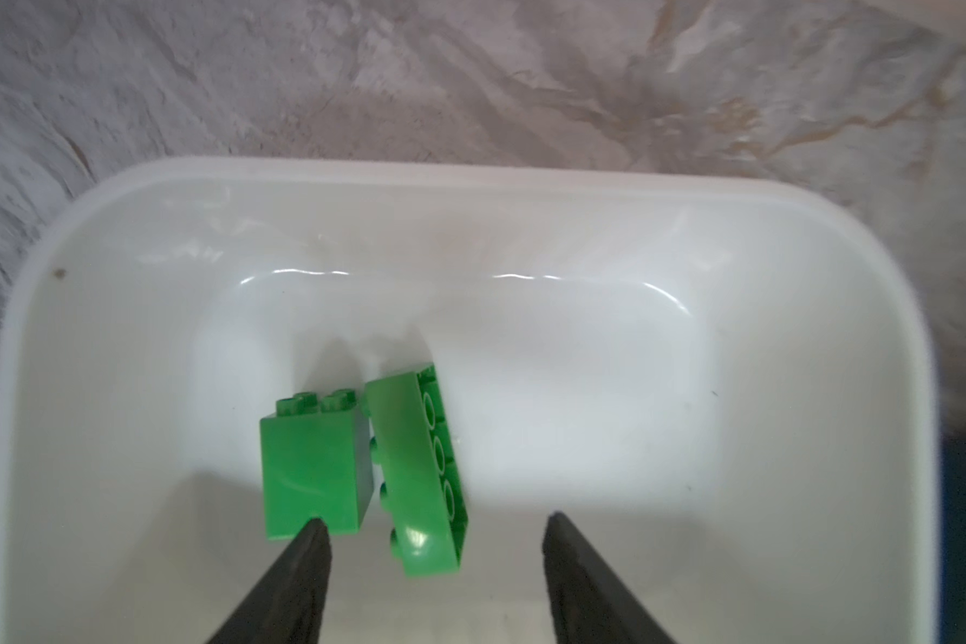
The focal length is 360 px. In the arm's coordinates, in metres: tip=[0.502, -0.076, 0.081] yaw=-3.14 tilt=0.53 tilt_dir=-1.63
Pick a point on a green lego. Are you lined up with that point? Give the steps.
Green lego: at (411, 450)
Going straight down, the gripper lands at: (428, 496)
Gap right in the picture ~ -0.006 m
Gap up in the picture ~ 0.015 m
Picture right, in the arm's axes = (cos(yaw), sin(yaw)) = (cos(-3.14), sin(-3.14)) = (-1.000, -0.002)
Picture up, in the arm's axes = (-sin(yaw), cos(yaw)) = (0.002, -1.000)
Move = gap right * picture right + gap up * picture up = -0.006 * (-1.000, -0.002) + 0.015 * (0.002, -1.000) = (0.006, -0.015) m
Goal = tip + move = (0.502, -0.076) + (0.006, -0.015) = (0.508, -0.091) m
Distance to move = sqrt(0.006**2 + (-0.015)**2) = 0.016 m
Lined up (within 0.02 m)? 0.016 < 0.02, so yes
